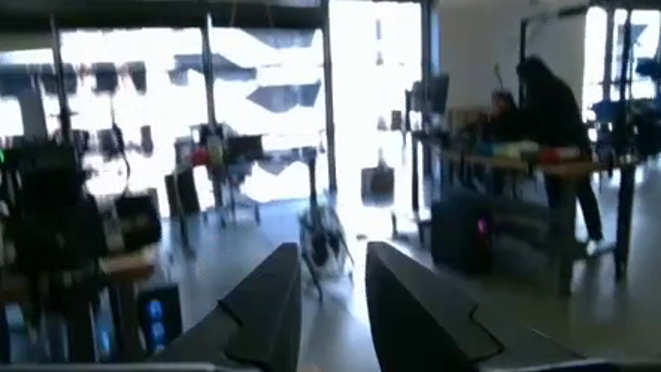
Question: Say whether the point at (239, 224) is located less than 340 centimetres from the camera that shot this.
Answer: Nope.

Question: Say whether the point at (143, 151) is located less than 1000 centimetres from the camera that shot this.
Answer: Yep.

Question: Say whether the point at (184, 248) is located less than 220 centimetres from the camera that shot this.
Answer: Nope.

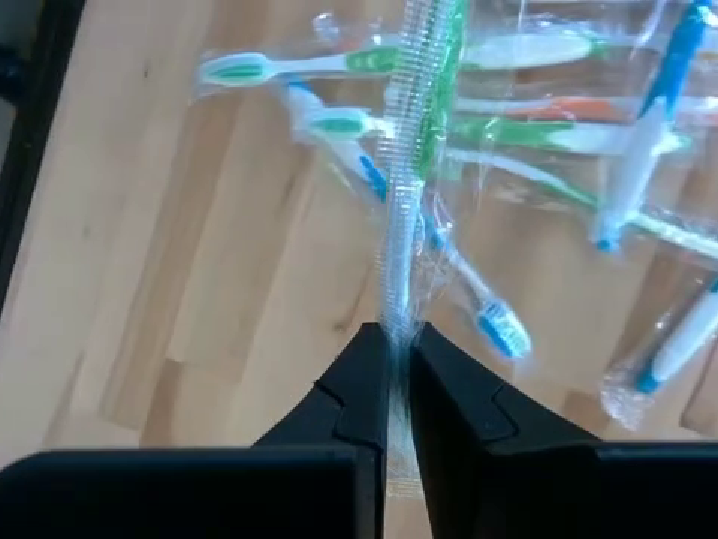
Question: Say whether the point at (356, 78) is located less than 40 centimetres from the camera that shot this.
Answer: Yep.

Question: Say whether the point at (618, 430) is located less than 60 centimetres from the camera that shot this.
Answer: Yep.

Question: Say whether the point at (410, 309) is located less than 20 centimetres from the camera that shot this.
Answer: Yep.

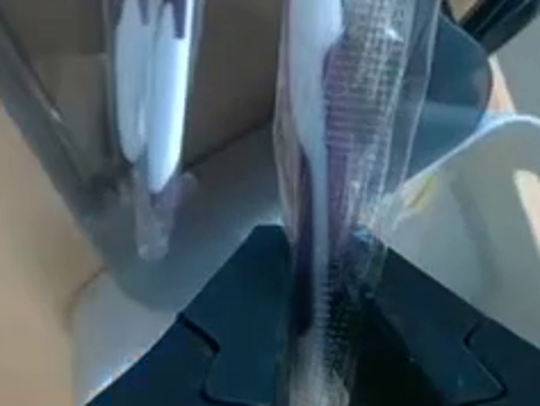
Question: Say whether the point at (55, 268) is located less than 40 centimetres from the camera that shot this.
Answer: Yep.

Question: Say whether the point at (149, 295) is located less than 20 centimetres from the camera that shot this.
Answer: Nope.

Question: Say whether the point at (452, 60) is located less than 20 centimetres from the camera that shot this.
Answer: Nope.

